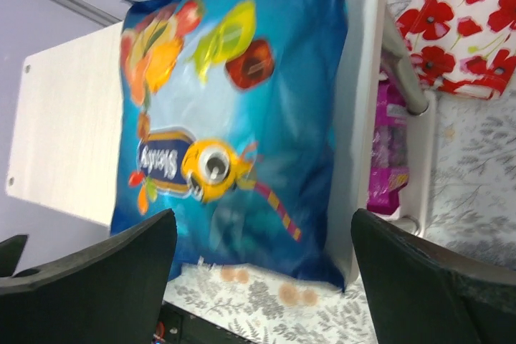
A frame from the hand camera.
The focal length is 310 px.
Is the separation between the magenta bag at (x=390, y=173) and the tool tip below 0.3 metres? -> yes
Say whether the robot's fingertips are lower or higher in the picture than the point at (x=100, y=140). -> In the picture, the robot's fingertips appear lower than the point at (x=100, y=140).
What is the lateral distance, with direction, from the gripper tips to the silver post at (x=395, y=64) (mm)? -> Roughly 117 millimetres to the right for the silver post at (x=395, y=64).
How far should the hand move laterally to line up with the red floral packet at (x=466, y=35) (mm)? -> 276 millimetres to the right or so.
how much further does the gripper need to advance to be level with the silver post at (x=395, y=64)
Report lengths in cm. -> 17.1 centimetres from the fingertips.
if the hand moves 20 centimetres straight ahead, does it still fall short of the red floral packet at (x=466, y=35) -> yes
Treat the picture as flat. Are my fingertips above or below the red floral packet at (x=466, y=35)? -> The fingertips appear below the red floral packet at (x=466, y=35) in the picture.
